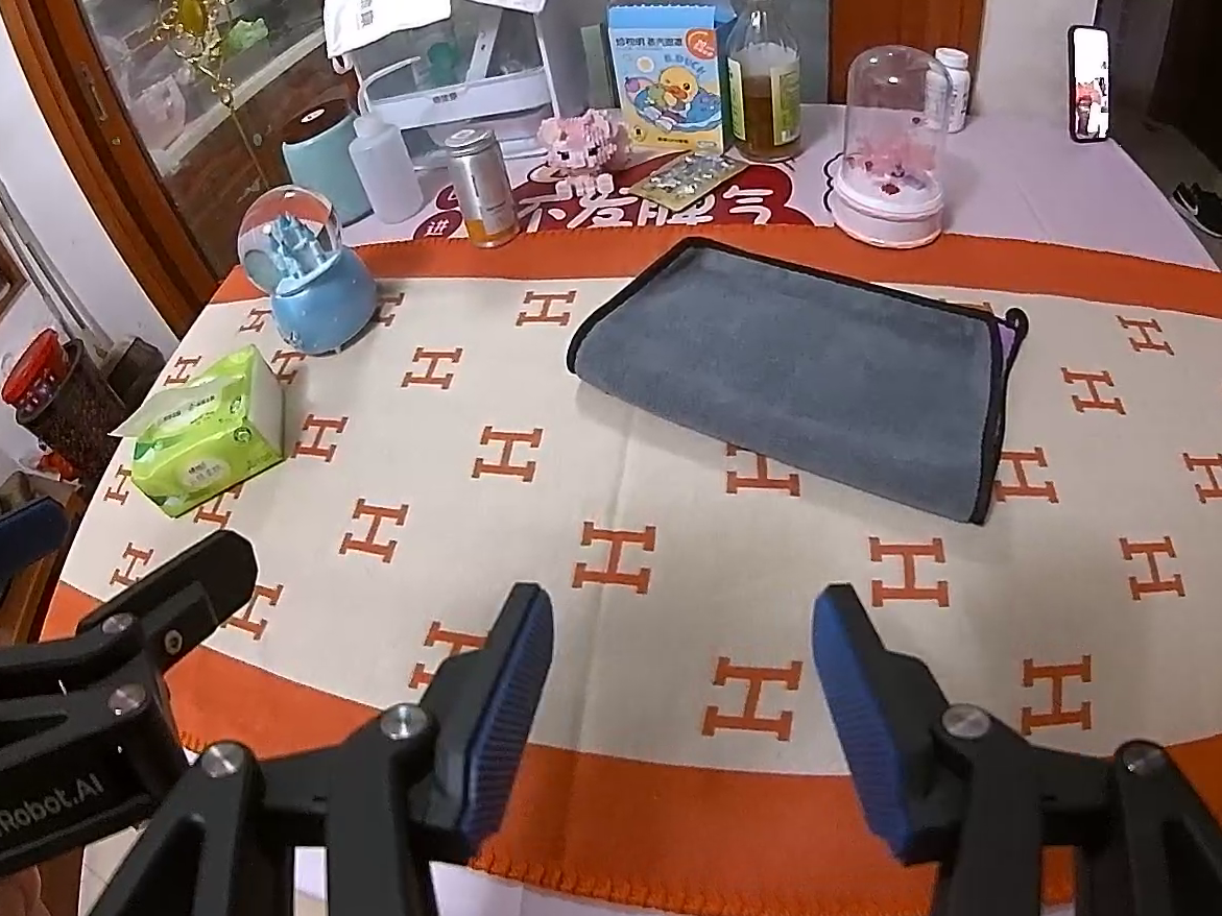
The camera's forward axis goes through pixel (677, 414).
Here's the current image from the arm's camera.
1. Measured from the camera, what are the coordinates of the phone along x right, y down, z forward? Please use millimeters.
(519, -491, 581)
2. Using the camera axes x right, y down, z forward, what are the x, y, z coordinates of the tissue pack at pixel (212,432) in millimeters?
(-363, 1, 399)
